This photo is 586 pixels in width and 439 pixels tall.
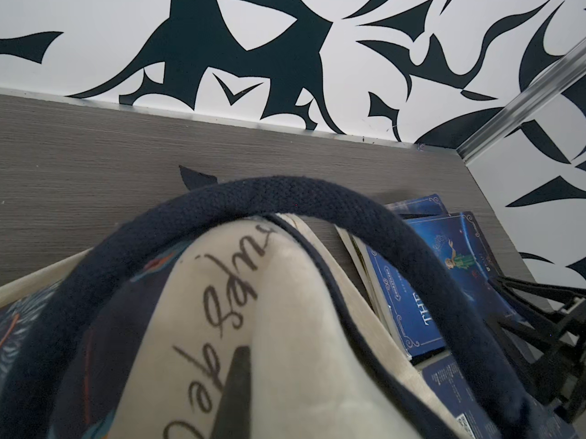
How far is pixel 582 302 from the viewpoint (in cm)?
32.5

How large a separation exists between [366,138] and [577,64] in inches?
15.23

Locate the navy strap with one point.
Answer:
[277, 189]

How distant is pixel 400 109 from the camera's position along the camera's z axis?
63.5 cm

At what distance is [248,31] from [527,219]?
0.676 metres

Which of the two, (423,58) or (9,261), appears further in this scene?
(423,58)

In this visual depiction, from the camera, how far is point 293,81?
0.506m

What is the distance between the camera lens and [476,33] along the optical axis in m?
0.533

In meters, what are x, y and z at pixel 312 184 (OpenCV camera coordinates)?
(0.005, -0.010, 0.088)

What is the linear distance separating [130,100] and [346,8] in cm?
35.3

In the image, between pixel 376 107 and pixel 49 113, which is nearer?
pixel 49 113

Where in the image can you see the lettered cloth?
[277,307]

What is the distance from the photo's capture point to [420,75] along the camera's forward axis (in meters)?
0.574

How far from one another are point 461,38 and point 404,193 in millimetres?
261

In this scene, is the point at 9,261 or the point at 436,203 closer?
the point at 9,261

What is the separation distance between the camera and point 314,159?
55.5cm

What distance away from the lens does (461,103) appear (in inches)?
26.44

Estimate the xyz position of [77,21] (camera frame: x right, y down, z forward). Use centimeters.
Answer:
(-27.6, -23.8, 33.6)

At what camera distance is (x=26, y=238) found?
29.5 centimetres
